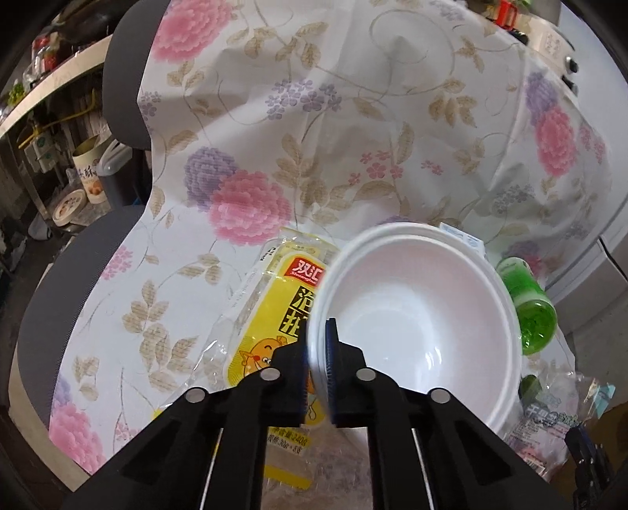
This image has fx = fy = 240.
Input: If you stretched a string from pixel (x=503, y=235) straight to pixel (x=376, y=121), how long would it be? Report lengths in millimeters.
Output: 273 mm
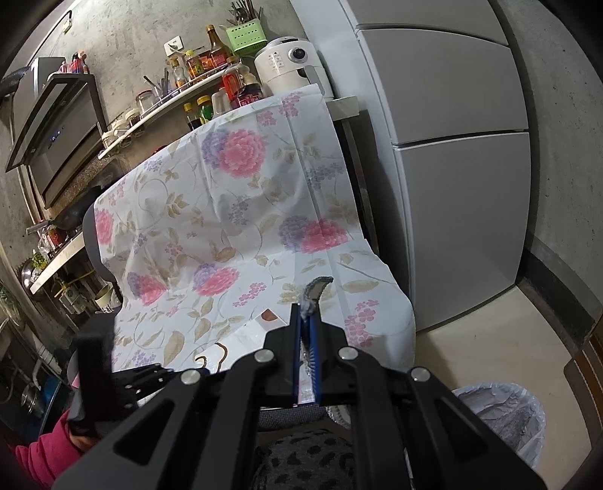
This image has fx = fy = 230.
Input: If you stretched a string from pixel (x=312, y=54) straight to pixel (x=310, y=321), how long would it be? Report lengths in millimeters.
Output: 820 mm
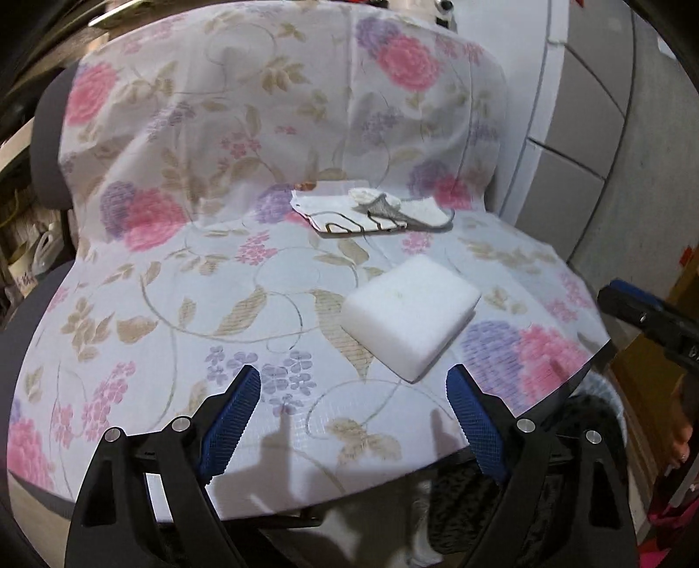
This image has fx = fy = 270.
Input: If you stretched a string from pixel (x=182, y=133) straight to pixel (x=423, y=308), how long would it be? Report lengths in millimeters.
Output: 345 mm
